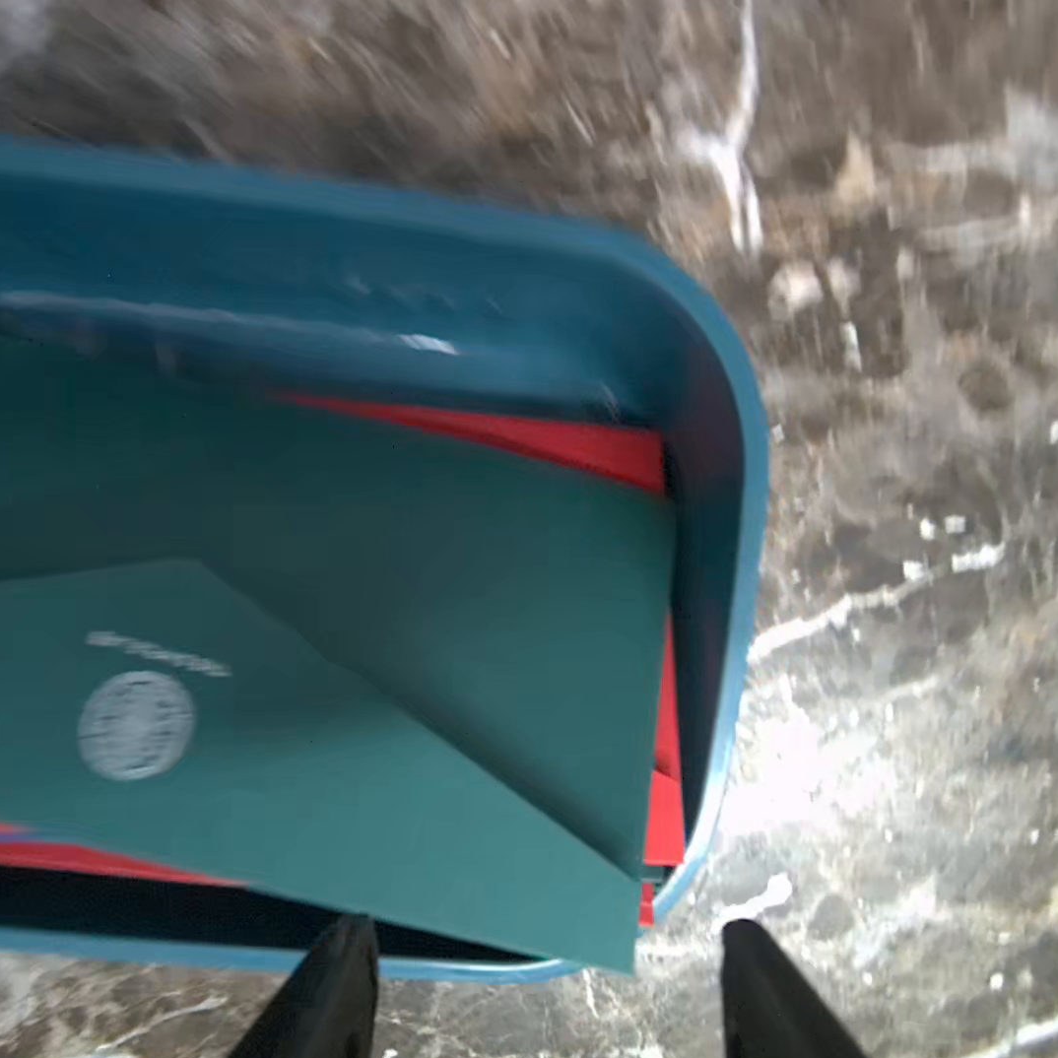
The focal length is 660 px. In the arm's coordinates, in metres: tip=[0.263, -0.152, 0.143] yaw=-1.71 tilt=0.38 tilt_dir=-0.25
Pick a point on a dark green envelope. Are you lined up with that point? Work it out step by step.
Dark green envelope: at (263, 773)
Going straight down, the gripper lands at: (522, 810)
Error right in the picture ≈ -0.054 m
Error up in the picture ≈ 0.008 m
Picture right, in the arm's axes = (cos(yaw), sin(yaw)) = (cos(-1.71), sin(-1.71)) = (-0.139, -0.990)
Picture up, in the arm's axes = (-sin(yaw), cos(yaw)) = (0.990, -0.139)
Move = error right × picture right + error up × picture up = -0.054 × (-0.139, -0.990) + 0.008 × (0.990, -0.139) = (0.015, 0.052) m
Goal = tip + move = (0.263, -0.152) + (0.015, 0.052) = (0.278, -0.100) m
Length of the move = √(0.015² + 0.052²) = 0.054 m
Lined up (within 0.02 m)? 0.054 ≥ 0.02, so no
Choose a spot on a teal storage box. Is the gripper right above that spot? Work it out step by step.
Teal storage box: at (217, 273)
Going straight down, the gripper lands at: (522, 810)
Error right in the picture ≈ -0.080 m
Error up in the picture ≈ 0.118 m
Picture right, in the arm's axes = (cos(yaw), sin(yaw)) = (cos(-1.71), sin(-1.71)) = (-0.139, -0.990)
Picture up, in the arm's axes = (-sin(yaw), cos(yaw)) = (0.990, -0.139)
Move = error right × picture right + error up × picture up = -0.080 × (-0.139, -0.990) + 0.118 × (0.990, -0.139) = (0.128, 0.063) m
Goal = tip + move = (0.263, -0.152) + (0.128, 0.063) = (0.391, -0.089) m
Length of the move = √(0.128² + 0.063²) = 0.143 m
Lined up (within 0.02 m)? 0.143 ≥ 0.02, so no
